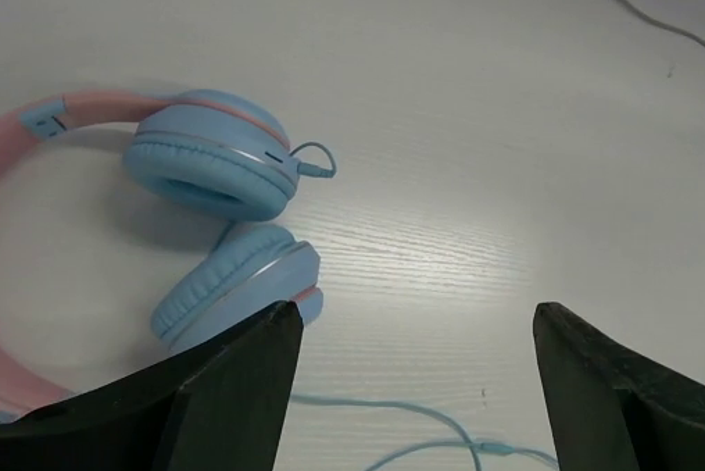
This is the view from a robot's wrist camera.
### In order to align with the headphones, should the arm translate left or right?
left

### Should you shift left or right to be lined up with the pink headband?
left

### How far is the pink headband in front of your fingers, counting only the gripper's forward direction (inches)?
1.2

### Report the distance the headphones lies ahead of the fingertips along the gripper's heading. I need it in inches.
4.8

